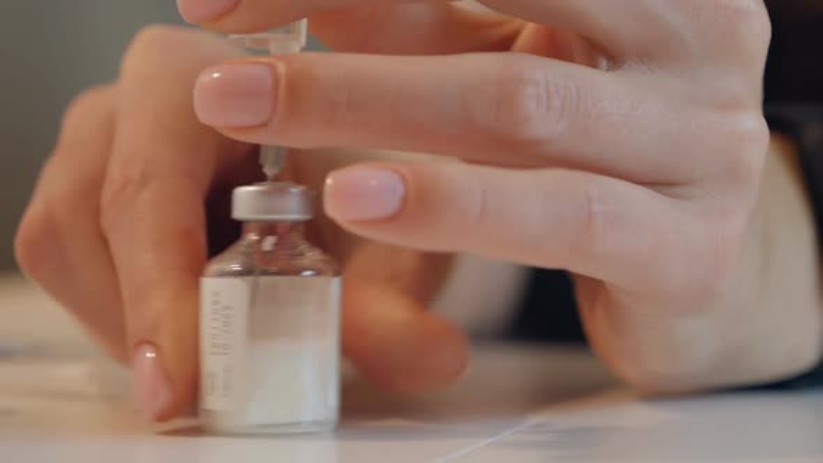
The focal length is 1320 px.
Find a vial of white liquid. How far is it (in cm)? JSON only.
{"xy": [269, 321], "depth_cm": 21.6}
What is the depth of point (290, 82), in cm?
19.9
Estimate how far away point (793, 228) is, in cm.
29.4
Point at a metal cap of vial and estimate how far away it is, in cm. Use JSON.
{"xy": [272, 202], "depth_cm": 22.0}
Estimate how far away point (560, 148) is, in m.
0.21
